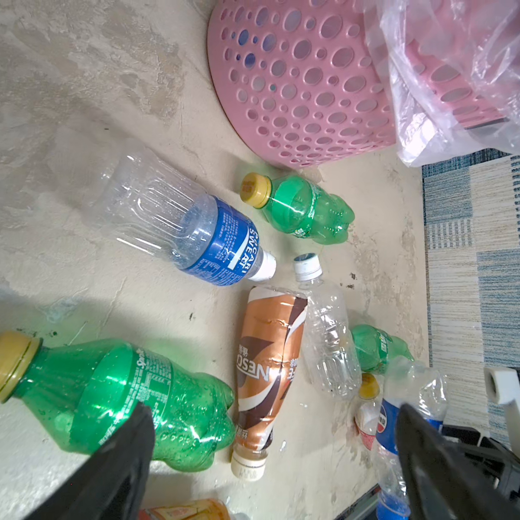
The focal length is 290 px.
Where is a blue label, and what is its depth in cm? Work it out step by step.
Position in the image: (222, 266)
Edges: (211, 282), (241, 213)
Size in pixels = √((241 - 211)² + (282 - 213)²) = 75 px
True size ≈ 5.8 cm
Depth = focal length × true size / size in pixels = 290 × 5.8 / 75 = 22.4 cm
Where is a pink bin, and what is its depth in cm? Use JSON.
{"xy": [300, 92], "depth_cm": 25.0}
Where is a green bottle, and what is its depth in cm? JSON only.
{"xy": [81, 385], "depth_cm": 15.8}
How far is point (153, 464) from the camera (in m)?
0.23
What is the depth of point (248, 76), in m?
0.27
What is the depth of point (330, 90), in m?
0.23
